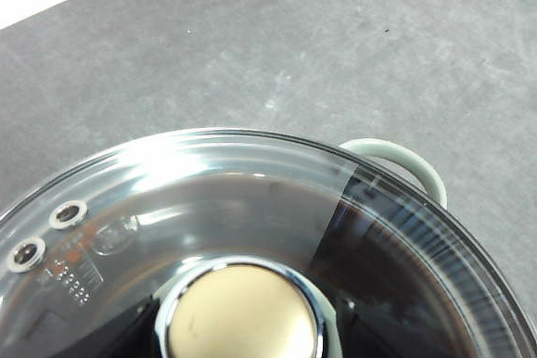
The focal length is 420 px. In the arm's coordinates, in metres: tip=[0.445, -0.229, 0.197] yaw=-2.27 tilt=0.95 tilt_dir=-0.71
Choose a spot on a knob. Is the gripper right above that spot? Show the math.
Knob: at (246, 338)
Spot straight below the gripper: (246, 308)
Offset right in the picture ~ 0.000 m
Offset up in the picture ~ -0.014 m
Picture right, in the arm's axes = (cos(yaw), sin(yaw)) = (cos(-2.27), sin(-2.27)) = (-0.644, -0.765)
Picture up, in the arm's axes = (-sin(yaw), cos(yaw)) = (0.765, -0.644)
Move = offset right * picture right + offset up * picture up = 0.000 * (-0.644, -0.765) + (-0.014) * (0.765, -0.644) = (-0.011, 0.009) m
Target = tip + move = (0.445, -0.229) + (-0.011, 0.009) = (0.434, -0.220) m
Length of the move = sqrt((-0.011)**2 + 0.009**2) = 0.014 m
Lined up (within 0.02 m)? 0.014 < 0.02, so yes
